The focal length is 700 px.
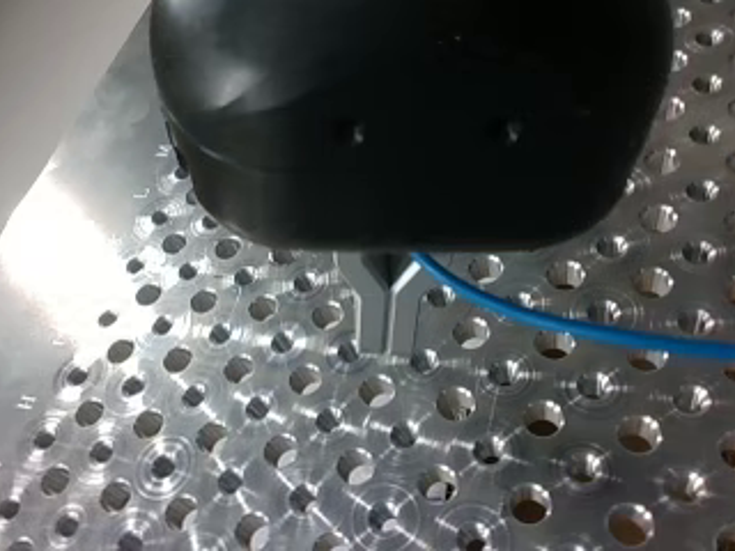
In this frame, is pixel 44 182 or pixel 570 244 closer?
pixel 570 244

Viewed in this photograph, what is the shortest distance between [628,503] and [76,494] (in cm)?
13.4

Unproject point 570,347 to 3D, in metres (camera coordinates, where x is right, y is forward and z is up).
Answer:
(0.049, 0.171, -0.018)

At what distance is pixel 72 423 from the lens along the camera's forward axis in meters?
0.191

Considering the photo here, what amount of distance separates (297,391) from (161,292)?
5.9 centimetres

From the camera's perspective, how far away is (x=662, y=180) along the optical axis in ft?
0.628

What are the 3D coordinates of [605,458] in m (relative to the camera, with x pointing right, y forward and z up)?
(0.052, 0.155, -0.040)

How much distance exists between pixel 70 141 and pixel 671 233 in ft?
0.702

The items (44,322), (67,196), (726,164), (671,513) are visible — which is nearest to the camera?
(671,513)

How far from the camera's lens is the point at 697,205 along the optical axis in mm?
185

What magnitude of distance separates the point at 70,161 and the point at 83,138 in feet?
0.039

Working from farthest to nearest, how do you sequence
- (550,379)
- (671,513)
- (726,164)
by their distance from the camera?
(726,164) > (550,379) > (671,513)

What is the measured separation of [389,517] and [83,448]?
0.087 metres

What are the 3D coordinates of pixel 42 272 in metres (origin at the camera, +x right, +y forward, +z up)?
(-0.108, 0.228, 0.001)

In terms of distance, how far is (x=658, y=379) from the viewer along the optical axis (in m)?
0.162

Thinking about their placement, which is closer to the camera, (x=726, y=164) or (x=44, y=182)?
(x=726, y=164)

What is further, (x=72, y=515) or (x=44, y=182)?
(x=44, y=182)

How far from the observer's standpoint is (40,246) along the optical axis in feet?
0.774

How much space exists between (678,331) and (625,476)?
0.037 metres

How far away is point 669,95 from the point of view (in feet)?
0.683

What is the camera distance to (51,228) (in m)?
0.240

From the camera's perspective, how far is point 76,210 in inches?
9.55

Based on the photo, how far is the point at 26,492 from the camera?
0.182 meters
